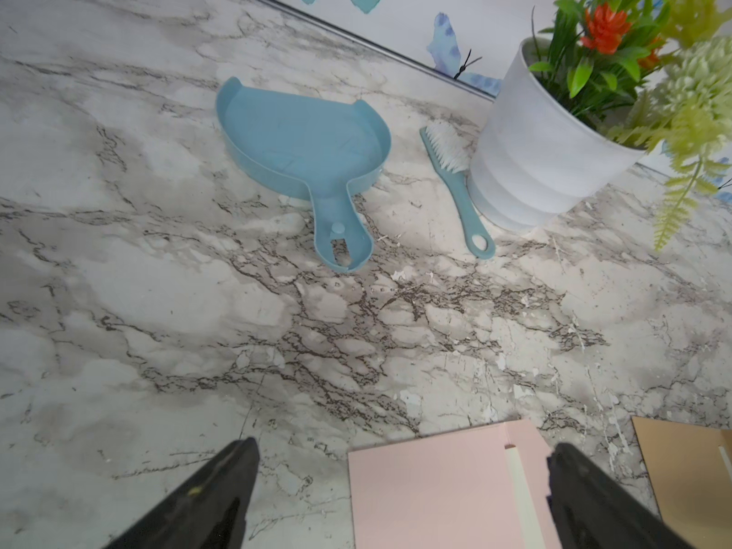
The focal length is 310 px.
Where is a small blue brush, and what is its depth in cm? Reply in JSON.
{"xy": [444, 143], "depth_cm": 32.4}
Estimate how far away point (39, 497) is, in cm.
13.1
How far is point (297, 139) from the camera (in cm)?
26.1
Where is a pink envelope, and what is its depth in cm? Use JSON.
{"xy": [432, 488], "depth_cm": 18.0}
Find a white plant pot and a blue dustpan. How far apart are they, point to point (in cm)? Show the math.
White plant pot: pixel (545, 161), depth ≈ 22.9 cm
Blue dustpan: pixel (313, 147), depth ≈ 26.3 cm
Difference across the image ≈ 18.3 cm
Depth difference = 26.3 - 22.9 = 3.4 cm
Total distance = √(difference across the image² + depth difference²) = √(18.3² + 3.4²) = 18.6 cm
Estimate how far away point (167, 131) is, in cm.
23.6
